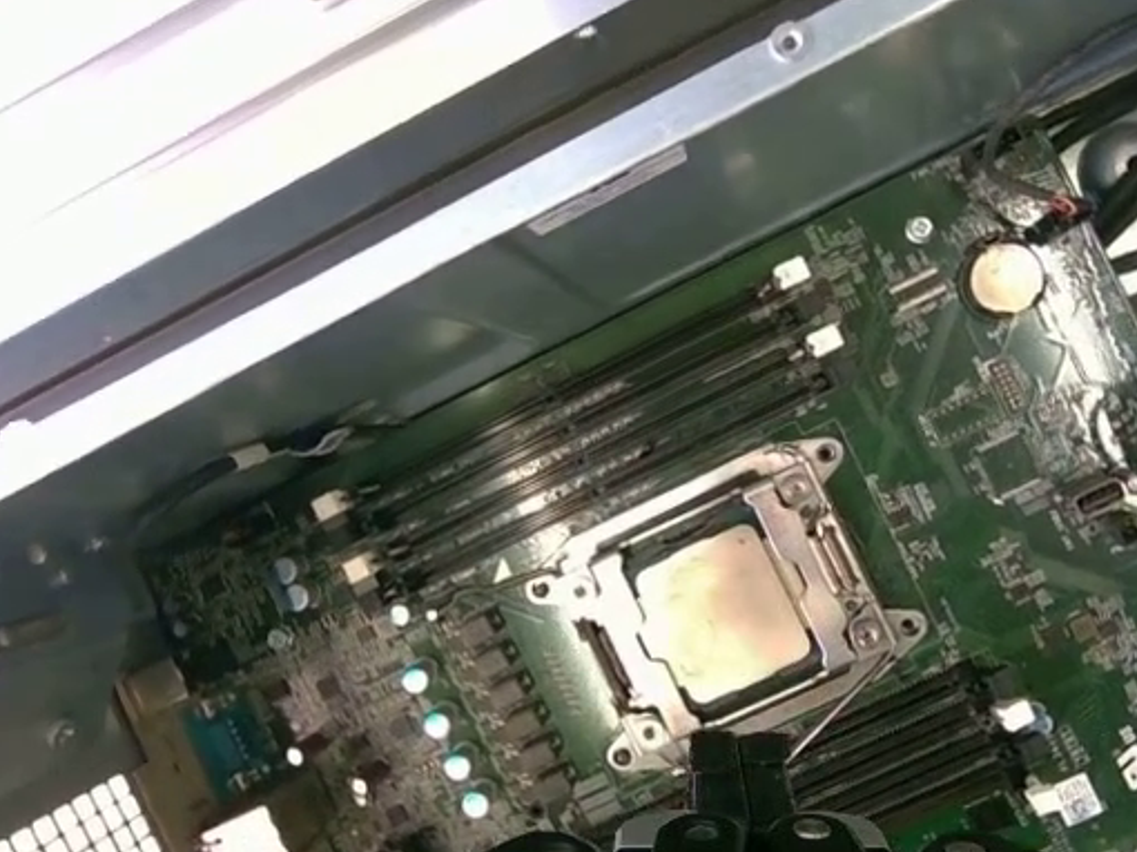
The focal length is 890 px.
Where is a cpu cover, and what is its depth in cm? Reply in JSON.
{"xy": [841, 558], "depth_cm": 25.3}
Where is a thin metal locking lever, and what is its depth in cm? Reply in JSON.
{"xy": [814, 732], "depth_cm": 25.8}
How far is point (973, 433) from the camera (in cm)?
25.5
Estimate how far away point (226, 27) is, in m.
0.296
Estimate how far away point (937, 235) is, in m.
0.255
